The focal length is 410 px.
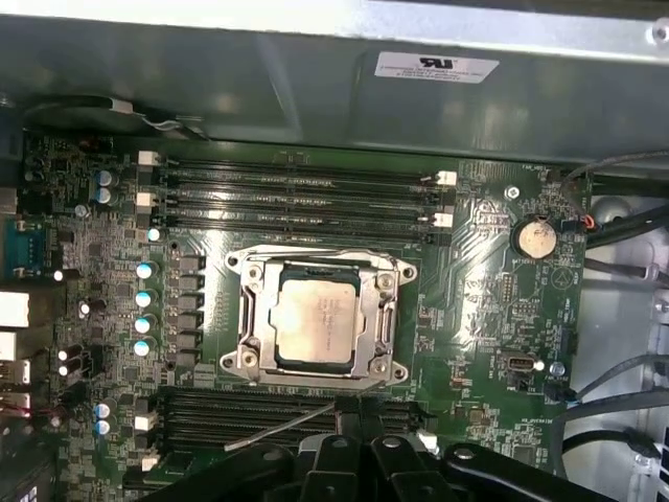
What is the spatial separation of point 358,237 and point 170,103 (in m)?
0.110

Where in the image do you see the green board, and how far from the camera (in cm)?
[469, 251], 22.6 cm

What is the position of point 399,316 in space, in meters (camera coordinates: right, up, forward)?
(0.036, -0.033, 0.228)

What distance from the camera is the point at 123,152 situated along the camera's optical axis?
221 mm

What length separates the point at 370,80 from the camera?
0.123m

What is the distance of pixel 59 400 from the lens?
21.2 centimetres

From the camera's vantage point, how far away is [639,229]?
0.232 metres

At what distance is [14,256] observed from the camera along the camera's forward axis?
0.703 ft

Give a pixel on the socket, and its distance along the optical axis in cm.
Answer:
[319,319], 22.0 cm

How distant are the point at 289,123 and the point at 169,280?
0.109 metres

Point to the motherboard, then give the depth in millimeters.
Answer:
[480,272], 227 millimeters

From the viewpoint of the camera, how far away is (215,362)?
0.230 metres

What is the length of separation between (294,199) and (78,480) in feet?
0.665

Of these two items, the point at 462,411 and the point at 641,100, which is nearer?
the point at 641,100

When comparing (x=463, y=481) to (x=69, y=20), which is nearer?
(x=69, y=20)

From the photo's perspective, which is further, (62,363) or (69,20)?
(62,363)

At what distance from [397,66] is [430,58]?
10mm

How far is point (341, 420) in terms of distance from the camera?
0.136m

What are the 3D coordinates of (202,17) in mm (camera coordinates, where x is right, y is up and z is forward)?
(-23, 41, 71)

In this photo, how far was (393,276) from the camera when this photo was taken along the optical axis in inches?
8.73
